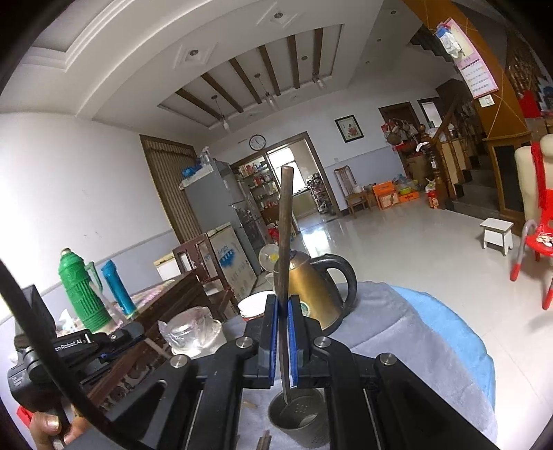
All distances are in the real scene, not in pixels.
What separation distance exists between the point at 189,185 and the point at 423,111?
547.1 centimetres

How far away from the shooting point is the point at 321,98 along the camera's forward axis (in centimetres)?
384.0

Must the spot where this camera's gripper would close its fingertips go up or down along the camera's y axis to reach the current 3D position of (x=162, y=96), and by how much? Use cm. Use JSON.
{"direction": "up", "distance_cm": 176.9}

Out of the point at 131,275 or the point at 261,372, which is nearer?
the point at 261,372

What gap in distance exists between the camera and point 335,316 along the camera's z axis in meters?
0.491

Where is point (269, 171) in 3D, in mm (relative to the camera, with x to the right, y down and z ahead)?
(-231, -1639, 4591)

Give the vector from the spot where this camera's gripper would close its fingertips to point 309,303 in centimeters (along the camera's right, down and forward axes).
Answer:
(6.7, 9.9, 34.4)

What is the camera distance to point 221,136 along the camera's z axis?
4150mm

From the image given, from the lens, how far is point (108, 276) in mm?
619

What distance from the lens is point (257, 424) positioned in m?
0.296

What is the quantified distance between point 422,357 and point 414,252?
5.985 feet

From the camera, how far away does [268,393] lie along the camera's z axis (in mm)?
374

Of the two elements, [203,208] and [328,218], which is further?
[328,218]

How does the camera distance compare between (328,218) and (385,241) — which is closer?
(385,241)

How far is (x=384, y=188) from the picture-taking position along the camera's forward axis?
370.8 cm

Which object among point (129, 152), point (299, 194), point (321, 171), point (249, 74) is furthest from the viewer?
point (299, 194)

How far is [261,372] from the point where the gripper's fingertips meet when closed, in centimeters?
6.4

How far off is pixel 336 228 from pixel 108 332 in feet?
12.139

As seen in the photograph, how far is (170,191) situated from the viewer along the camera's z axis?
260.9cm

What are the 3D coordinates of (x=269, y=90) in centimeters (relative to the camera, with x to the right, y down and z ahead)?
(-19.2, -269.7, 301.6)

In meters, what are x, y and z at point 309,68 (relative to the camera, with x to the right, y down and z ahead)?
(0.488, -2.944, 2.637)

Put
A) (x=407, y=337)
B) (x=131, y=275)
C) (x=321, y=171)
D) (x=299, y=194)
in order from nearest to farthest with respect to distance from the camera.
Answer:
(x=407, y=337)
(x=131, y=275)
(x=321, y=171)
(x=299, y=194)

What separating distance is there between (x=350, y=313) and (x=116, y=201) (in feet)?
7.223

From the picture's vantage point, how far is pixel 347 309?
512 millimetres

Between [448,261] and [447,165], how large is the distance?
5.370 ft

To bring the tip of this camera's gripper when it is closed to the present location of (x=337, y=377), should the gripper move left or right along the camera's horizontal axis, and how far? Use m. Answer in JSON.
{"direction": "right", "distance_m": 0.018}

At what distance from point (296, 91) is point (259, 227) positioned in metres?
2.760
